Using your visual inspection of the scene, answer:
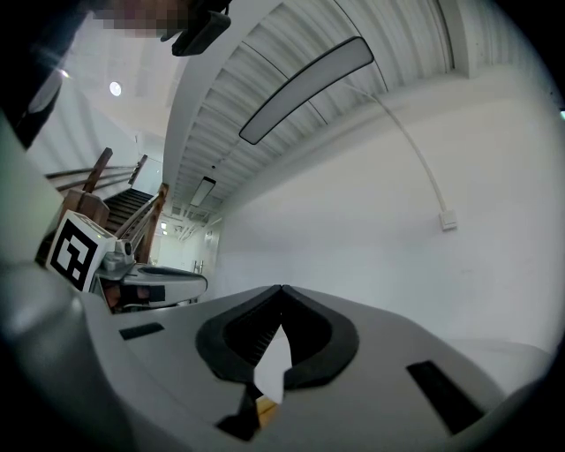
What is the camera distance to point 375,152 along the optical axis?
75.9 cm

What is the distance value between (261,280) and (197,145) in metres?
1.85

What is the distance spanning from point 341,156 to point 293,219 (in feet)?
2.18

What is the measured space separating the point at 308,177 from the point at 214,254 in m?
2.36

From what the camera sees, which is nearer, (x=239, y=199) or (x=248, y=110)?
(x=248, y=110)

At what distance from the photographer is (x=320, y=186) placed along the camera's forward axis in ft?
3.44

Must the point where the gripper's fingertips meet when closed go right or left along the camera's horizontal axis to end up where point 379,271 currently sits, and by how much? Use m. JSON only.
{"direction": "right", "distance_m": 0.517}

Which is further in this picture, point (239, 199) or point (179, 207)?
point (179, 207)

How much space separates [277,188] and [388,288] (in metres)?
1.34

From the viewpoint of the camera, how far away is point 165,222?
401.4 centimetres

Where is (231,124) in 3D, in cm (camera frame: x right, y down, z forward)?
(-57.6, -106.4, 121.2)

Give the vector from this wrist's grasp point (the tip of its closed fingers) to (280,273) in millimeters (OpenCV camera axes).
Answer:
(-30, 396, 1019)

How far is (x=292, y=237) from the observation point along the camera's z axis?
1.13 meters

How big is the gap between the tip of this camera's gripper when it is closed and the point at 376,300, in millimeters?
774

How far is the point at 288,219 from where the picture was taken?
1.23 metres

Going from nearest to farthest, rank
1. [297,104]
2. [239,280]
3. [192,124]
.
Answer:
[297,104] → [192,124] → [239,280]

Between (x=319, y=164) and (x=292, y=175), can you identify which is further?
(x=292, y=175)

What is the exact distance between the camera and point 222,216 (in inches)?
106.49

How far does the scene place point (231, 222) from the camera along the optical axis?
2.24 m

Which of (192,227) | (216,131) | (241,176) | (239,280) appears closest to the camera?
(216,131)

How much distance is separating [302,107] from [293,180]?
73.5 cm

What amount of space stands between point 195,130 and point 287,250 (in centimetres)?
169.5

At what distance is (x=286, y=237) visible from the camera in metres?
1.18

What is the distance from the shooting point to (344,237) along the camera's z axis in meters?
0.81

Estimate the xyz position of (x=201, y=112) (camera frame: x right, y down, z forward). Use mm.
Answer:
(-858, -1137, 1014)

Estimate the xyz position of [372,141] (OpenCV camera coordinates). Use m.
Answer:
(0.645, -0.593, 0.790)

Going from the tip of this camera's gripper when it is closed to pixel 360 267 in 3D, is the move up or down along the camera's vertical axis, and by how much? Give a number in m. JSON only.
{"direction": "down", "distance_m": 0.206}
